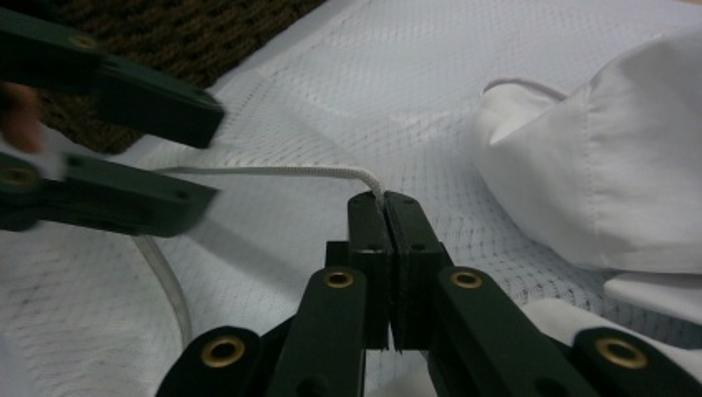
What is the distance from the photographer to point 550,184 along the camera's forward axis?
12.6 cm

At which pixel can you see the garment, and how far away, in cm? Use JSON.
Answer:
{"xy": [629, 166], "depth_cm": 11.4}

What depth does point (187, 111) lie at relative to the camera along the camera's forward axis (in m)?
0.15

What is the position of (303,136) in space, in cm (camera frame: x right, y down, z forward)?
(-2.7, -3.6, 20.8)

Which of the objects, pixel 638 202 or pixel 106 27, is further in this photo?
pixel 106 27

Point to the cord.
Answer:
(274, 171)

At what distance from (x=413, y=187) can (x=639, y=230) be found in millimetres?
93

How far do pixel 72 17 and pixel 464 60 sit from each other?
0.23 metres

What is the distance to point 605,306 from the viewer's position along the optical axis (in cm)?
10.9

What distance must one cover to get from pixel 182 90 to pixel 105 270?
0.295 feet

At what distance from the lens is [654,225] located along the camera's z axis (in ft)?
0.36

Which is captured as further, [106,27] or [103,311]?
[106,27]

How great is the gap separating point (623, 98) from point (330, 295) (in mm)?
115

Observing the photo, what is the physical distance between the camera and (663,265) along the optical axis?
0.09 meters

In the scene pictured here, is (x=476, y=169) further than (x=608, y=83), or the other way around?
(x=476, y=169)

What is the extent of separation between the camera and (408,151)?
0.20 metres

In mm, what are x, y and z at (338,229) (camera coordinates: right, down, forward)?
(-6, 15, 173)

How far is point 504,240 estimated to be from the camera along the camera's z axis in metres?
0.16

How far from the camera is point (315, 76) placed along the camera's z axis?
0.811 feet
